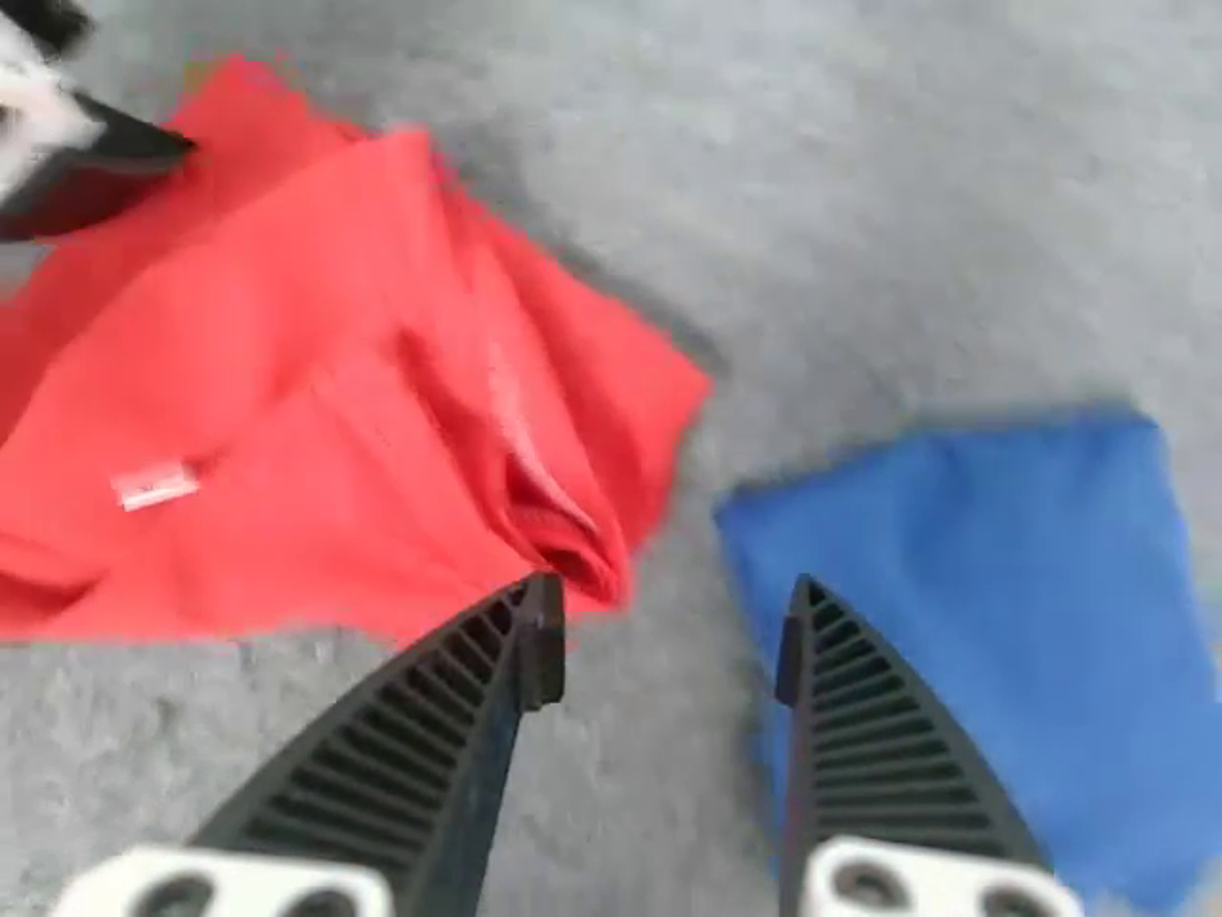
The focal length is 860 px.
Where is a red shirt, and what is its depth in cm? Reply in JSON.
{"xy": [325, 421], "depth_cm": 22.1}
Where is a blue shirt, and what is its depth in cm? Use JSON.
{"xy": [991, 591], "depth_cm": 25.9}
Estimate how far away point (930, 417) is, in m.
0.28
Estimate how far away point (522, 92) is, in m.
0.26
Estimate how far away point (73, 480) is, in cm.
22.3
